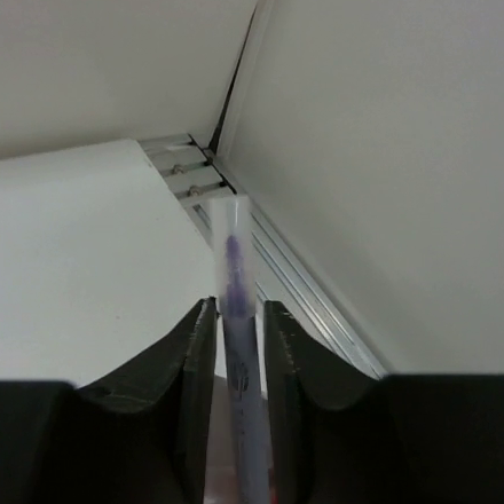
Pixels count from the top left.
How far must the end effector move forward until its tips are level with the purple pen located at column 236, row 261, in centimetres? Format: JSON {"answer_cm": 0.9}
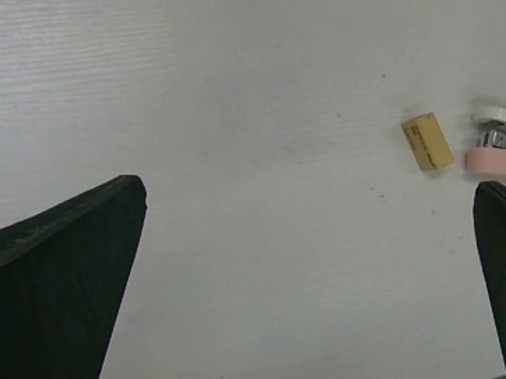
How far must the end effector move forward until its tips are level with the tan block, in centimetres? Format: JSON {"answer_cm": 11.3}
